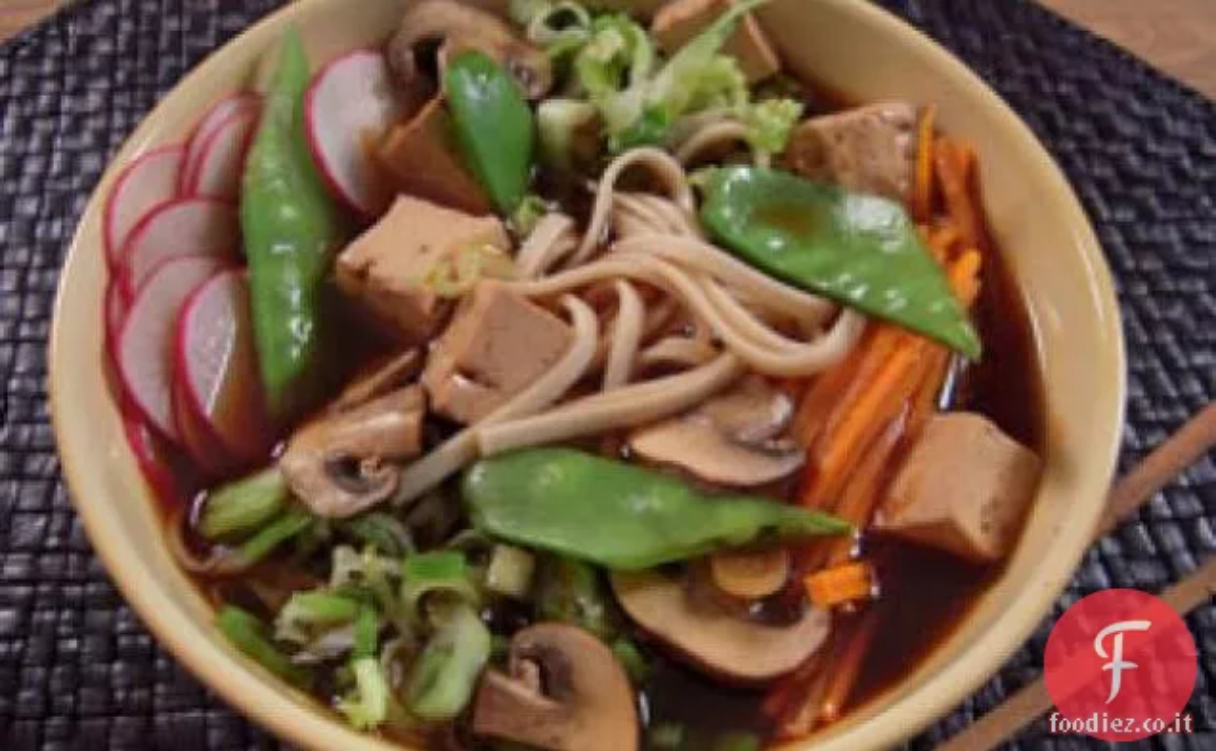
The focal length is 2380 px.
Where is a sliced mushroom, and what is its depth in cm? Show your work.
Position in the image: (717, 631)
Edges: (616, 597), (807, 658)
Size in the image = sqrt((807 - 616)^2 + (658 - 597)^2) = 201 px
Physical size ≈ 3.6 cm
Depth = focal length * physical size / size in the image = 2380 * 3.6 / 201 = 42.6 cm
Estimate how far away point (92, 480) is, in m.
0.425
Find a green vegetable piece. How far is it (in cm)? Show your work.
Position in the image: (287, 241)
Edges: (283, 39), (291, 413)
Size in the image = sqrt((291 - 283)^2 + (413 - 39)^2) = 374 px
Physical size ≈ 7.1 cm
Depth = focal length * physical size / size in the image = 2380 * 7.1 / 374 = 45.2 cm
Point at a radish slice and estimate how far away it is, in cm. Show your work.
Position in the image: (224, 367)
Edges: (207, 281), (245, 463)
Size in the image = sqrt((245 - 207)^2 + (463 - 281)^2) = 186 px
Physical size ≈ 3.5 cm
Depth = focal length * physical size / size in the image = 2380 * 3.5 / 186 = 44.8 cm
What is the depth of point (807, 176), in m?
0.481
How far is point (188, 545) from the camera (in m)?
0.438
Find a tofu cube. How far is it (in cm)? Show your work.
Position in the image: (410, 262)
Edges: (362, 304), (469, 214)
Size in the image = sqrt((469 - 362)^2 + (304 - 214)^2) = 140 px
Physical size ≈ 2.6 cm
Depth = focal length * physical size / size in the image = 2380 * 2.6 / 140 = 44.2 cm
